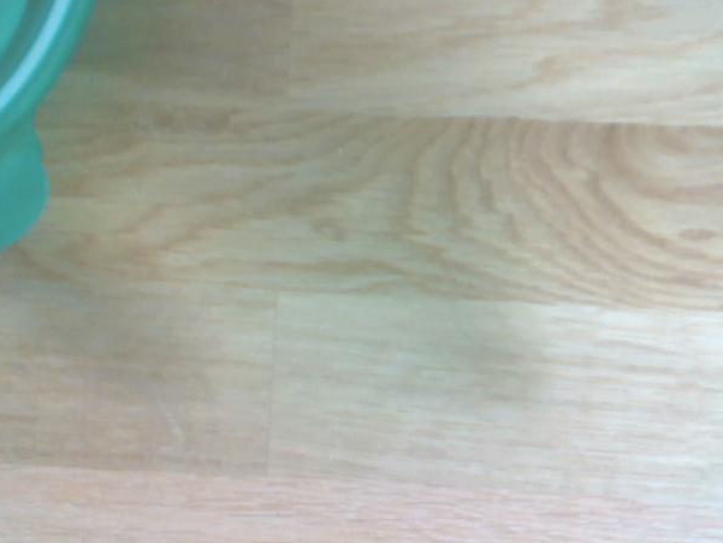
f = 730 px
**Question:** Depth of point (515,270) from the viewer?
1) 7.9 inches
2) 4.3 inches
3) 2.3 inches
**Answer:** 1

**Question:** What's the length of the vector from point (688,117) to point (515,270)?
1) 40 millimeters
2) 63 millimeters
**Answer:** 2

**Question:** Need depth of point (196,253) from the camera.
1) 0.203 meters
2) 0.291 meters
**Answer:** 1

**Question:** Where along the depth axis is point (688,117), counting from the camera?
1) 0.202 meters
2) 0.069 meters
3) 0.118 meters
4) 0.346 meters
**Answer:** 1

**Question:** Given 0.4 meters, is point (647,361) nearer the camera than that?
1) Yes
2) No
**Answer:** 1

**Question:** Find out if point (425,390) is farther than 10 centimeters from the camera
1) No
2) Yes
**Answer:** 2

